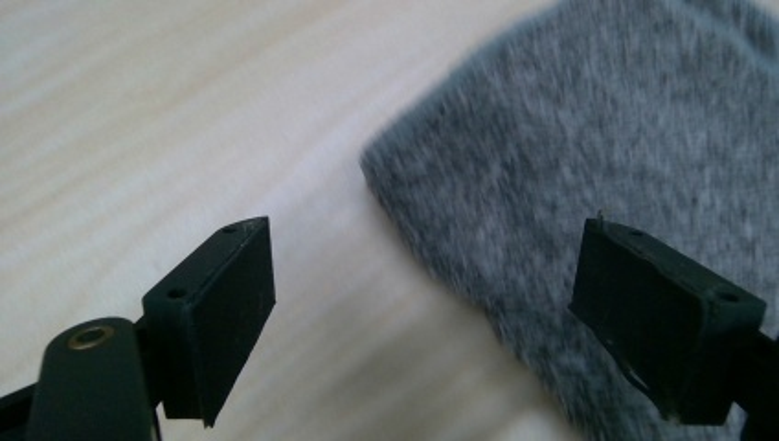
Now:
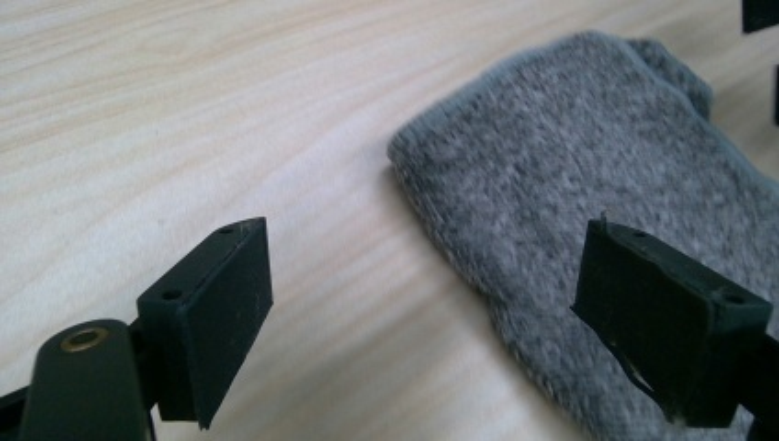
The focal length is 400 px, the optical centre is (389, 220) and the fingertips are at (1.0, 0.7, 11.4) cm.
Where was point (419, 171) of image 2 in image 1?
[388, 190]
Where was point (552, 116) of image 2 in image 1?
[548, 98]
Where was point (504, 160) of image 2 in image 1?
[487, 161]
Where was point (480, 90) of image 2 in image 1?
[447, 89]
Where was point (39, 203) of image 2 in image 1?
[59, 260]
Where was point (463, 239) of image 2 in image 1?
[443, 254]
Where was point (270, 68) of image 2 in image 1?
[247, 93]
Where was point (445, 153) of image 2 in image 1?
[412, 166]
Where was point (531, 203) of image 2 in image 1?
[524, 204]
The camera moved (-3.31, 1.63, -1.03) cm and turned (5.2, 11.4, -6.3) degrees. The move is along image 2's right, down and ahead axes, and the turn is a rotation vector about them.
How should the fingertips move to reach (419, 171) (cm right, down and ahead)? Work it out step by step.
Match in image 1: (388, 190)
Lens distortion: small
Corrected for the turn = (388, 190) rotated by (-5.2, -11.4, 6.3) degrees = (309, 222)
Disparity in x = 309 - 419 = -110 px
Pixels from centre = 309 - 389 = -80 px
Depth = (focal length × move right - pixels from centre × move ahead) / disparity = (400 × (-3.31) - (-80) × (-1.03)) / (-110) = (-1324 - 82.4) / (-110) = -1406.4 / (-110) = 12.8 cm
Right of the camera = (x - centre x) × depth / focal length = (419 - 389) × 12.8 / 400 = 1.0 cm
Down from the camera = (y - centre y) × depth / focal length = (171 - 220) × 12.8 / 400 = -1.6 cm
From the fingertips = (right, down, depth) - fingertips = (1.0, -1.6, 12.8) - (1.0, 0.7, 11.4) = (0.0, -2.3, 1.4) cm
Is that point where the fingertips would close? no
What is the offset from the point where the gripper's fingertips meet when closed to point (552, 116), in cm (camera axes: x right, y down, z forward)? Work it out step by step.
Match in image 1: (548, 98)
Lens distortion: small
Corrected for the turn = (548, 98) rotated by (-5.2, -11.4, 6.3) degrees = (469, 155)
Disparity in x = 469 - 552 = -83 px
Pixels from centre = 469 - 389 = 80 px
Depth = (focal length × move right - pixels from centre × move ahead) / disparity = (400 × (-3.31) - 80 × (-1.03)) / (-83) = (-1324 - (-82.4)) / (-83) = -1241.6 / (-83) = 15.0 cm
Right of the camera = (x - centre x) × depth / focal length = (552 - 389) × 15.0 / 400 = 6.1 cm
Down from the camera = (y - centre y) × depth / focal length = (116 - 220) × 15.0 / 400 = -3.9 cm
From the fingertips = (right, down, depth) - fingertips = (6.1, -3.9, 15.0) - (1.0, 0.7, 11.4) = (5.1, -4.6, 3.6) cm
Is that point where the fingertips would close? no
